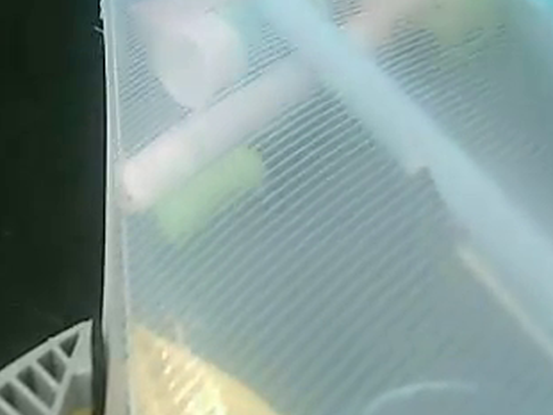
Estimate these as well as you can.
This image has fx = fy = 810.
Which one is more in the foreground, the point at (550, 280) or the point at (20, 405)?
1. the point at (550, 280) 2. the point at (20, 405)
2.
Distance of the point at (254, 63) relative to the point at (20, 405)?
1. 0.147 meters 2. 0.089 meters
1.
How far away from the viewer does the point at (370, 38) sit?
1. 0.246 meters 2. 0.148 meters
1.
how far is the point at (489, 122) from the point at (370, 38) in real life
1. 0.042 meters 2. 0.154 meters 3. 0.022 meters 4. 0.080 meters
1.
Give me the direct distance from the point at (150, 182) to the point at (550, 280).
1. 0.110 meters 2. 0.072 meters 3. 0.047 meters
1.
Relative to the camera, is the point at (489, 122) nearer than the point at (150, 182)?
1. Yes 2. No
2.
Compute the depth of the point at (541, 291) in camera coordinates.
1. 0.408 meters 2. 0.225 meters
2.
